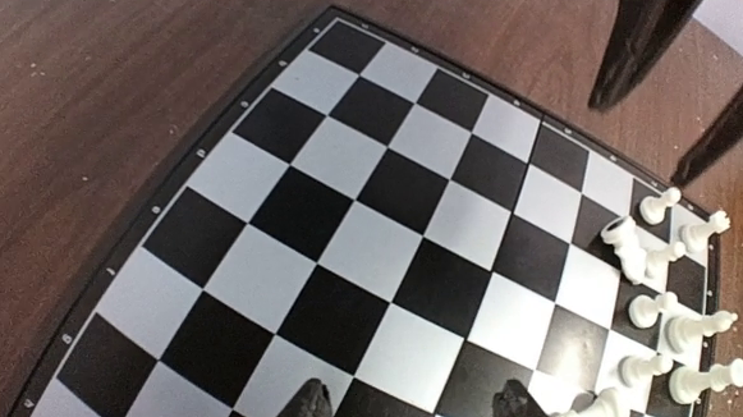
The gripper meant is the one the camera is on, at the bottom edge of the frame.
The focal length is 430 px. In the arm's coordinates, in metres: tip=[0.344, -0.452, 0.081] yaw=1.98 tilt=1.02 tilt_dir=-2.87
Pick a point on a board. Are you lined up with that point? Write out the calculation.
Board: at (379, 228)
Where the gripper would land if lowered straight down: (381, 408)
Offset right in the image ≈ -0.004 m
Offset up in the image ≈ 0.071 m
Image right, in the arm's axes = (cos(yaw), sin(yaw)) = (cos(1.98), sin(1.98)) = (-0.398, 0.917)
Image up, in the arm's axes = (-sin(yaw), cos(yaw)) = (-0.917, -0.398)
Move = offset right × image right + offset up × image up = -0.004 × (-0.398, 0.917) + 0.071 × (-0.917, -0.398) = (-0.064, -0.032) m
Target = tip + move = (0.344, -0.452) + (-0.064, -0.032) = (0.280, -0.484) m
Length of the move = √((-0.064)² + (-0.032)²) = 0.072 m
Lined up (within 0.02 m)? 0.072 ≥ 0.02, so no
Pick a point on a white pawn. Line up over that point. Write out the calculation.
White pawn: at (688, 383)
Where the gripper would land if lowered straight down: (381, 408)
Offset right in the image ≈ 0.141 m
Offset up in the image ≈ 0.000 m
Image right, in the arm's axes = (cos(yaw), sin(yaw)) = (cos(1.98), sin(1.98)) = (-0.398, 0.917)
Image up, in the arm's axes = (-sin(yaw), cos(yaw)) = (-0.917, -0.398)
Move = offset right × image right + offset up × image up = 0.141 × (-0.398, 0.917) + 0.000 × (-0.917, -0.398) = (-0.056, 0.129) m
Target = tip + move = (0.344, -0.452) + (-0.056, 0.129) = (0.288, -0.323) m
Length of the move = √((-0.056)² + 0.129²) = 0.141 m
Lined up before moving (within 0.02 m)? 0.141 ≥ 0.02, so no
